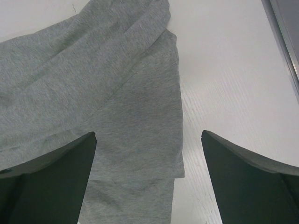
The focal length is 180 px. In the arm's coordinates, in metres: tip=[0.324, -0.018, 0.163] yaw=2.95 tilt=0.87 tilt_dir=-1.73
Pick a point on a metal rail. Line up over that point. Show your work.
Metal rail: pixel (288, 38)
Going straight down, the gripper lands at: (153, 124)
Offset right in the image ≈ 0.225 m
Offset up in the image ≈ 0.141 m
Image right, in the arm's axes = (cos(yaw), sin(yaw)) = (cos(2.95), sin(2.95)) = (-0.982, 0.190)
Image up, in the arm's axes = (-sin(yaw), cos(yaw)) = (-0.190, -0.982)
Move = offset right × image right + offset up × image up = 0.225 × (-0.982, 0.190) + 0.141 × (-0.190, -0.982) = (-0.248, -0.096) m
Goal = tip + move = (0.324, -0.018) + (-0.248, -0.096) = (0.076, -0.114) m
Length of the move = √((-0.248)² + (-0.096)²) = 0.266 m
Lined up before moving (within 0.02 m)? 0.266 ≥ 0.02, so no
